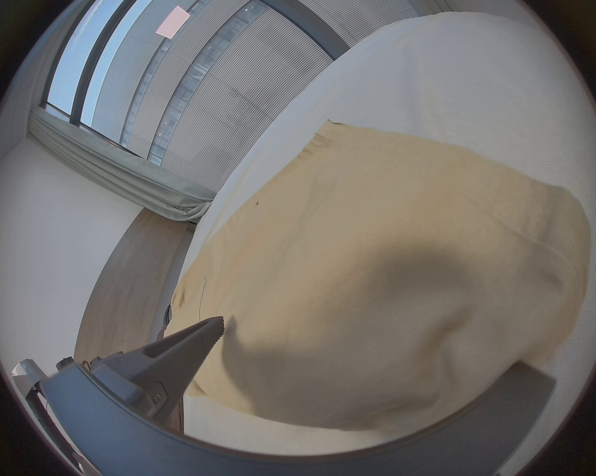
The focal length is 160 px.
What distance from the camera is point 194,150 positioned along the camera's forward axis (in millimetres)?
903

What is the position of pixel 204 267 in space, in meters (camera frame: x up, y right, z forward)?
(-0.043, -0.138, 0.217)

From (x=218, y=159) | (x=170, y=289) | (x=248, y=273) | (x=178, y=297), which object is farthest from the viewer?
(x=218, y=159)

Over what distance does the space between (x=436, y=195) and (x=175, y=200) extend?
1.331m

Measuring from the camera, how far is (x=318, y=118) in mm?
238

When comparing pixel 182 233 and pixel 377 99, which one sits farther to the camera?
pixel 182 233

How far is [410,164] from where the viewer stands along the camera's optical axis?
7.9 cm

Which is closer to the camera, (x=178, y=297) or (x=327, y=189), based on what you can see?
(x=327, y=189)

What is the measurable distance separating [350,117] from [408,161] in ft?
0.404

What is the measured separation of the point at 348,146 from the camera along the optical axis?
5.03 inches

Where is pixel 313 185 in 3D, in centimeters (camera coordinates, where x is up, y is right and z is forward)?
(4.5, 1.4, 13.3)

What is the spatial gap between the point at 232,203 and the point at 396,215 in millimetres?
426

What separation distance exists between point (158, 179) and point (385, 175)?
4.306 feet

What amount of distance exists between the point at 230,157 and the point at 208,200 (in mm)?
359

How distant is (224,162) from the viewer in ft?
3.282

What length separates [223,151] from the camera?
3.132 ft

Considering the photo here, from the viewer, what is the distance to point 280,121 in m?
0.536

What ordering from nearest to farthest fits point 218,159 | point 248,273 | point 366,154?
point 366,154, point 248,273, point 218,159

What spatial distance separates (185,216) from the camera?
103.7 centimetres

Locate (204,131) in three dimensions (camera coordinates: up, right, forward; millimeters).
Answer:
(682, -589, 812)

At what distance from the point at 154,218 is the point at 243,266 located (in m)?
1.291

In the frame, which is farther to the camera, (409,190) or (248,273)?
(248,273)

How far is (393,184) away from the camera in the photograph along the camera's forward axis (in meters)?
0.083
